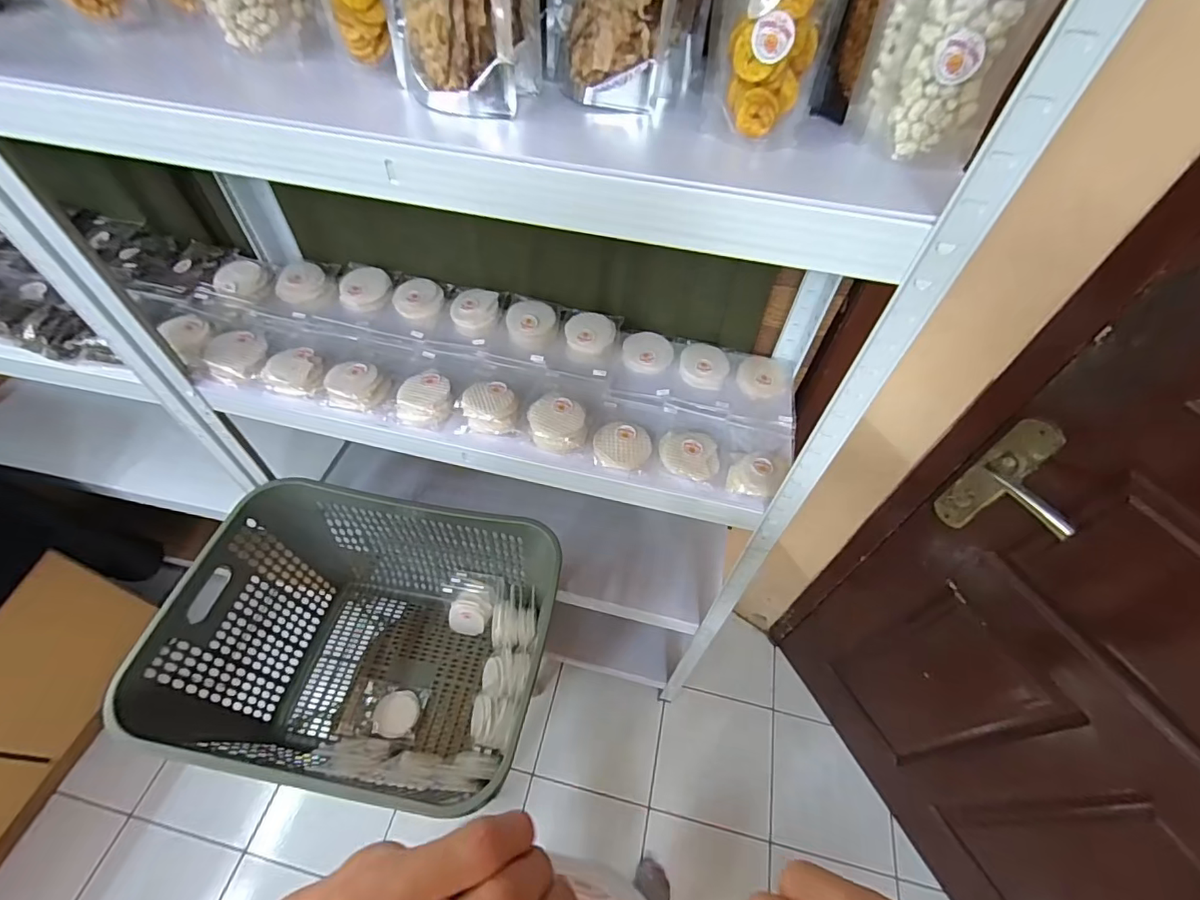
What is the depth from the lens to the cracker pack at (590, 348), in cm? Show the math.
Edge pixels: (592, 311), (579, 375)
Real size parallel to the image plane ≈ 10.4 cm
Size in the image = √((592 - 579)² + (375 - 311)²) = 65 px
Focal length ≈ 510 px
Distance = focal length · real size / size in the image = 510 · 10.4 / 65 = 81.6 cm
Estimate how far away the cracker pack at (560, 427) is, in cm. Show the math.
Edge pixels: (526, 417), (586, 417)
Real size parallel to the image plane ≈ 8.5 cm
Size in the image = 586 - 526 = 60 px
Distance = focal length · real size / size in the image = 510 · 8.5 / 60 = 72.2 cm
